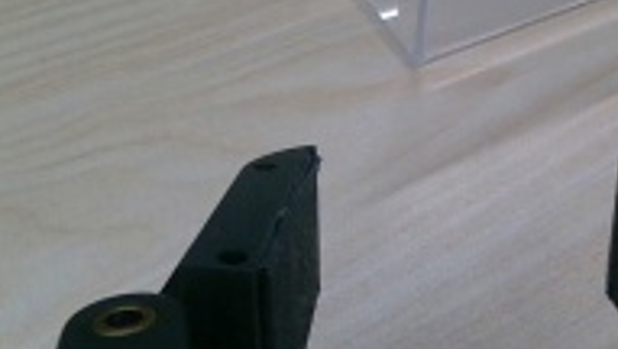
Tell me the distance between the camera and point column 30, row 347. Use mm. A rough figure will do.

143 millimetres.

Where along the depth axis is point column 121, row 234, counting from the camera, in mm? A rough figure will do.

158 millimetres.

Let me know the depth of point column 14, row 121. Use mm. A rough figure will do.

179 millimetres.

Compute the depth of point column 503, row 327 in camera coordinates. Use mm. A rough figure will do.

139 millimetres.

